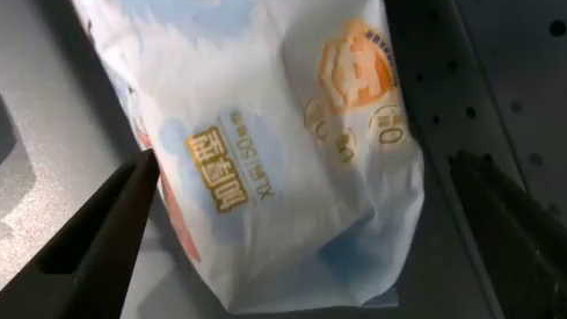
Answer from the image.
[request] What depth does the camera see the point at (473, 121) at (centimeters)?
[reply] 20.3 cm
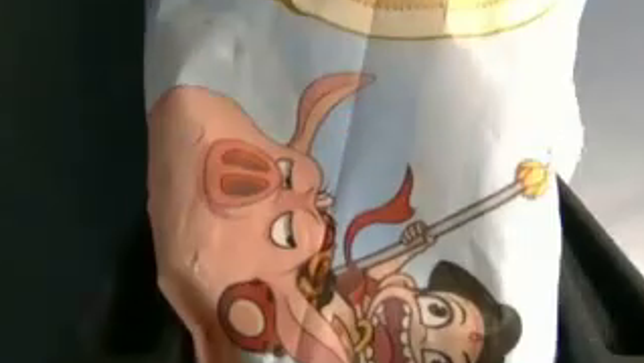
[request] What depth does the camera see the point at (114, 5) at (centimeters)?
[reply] 22.1 cm
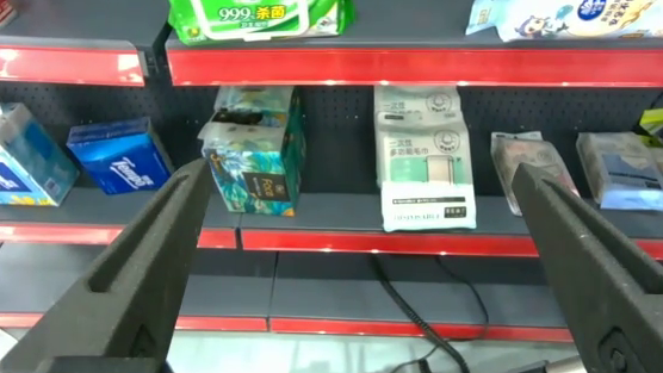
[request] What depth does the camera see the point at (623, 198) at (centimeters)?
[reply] 73.7 cm
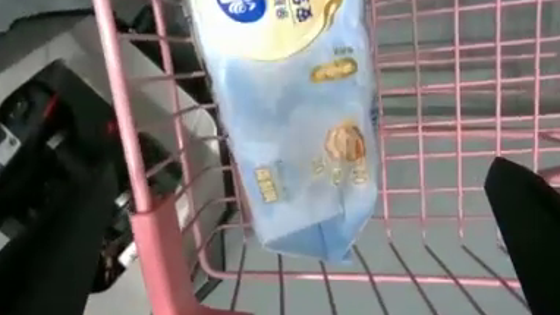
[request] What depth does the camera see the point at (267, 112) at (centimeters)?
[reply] 22.2 cm
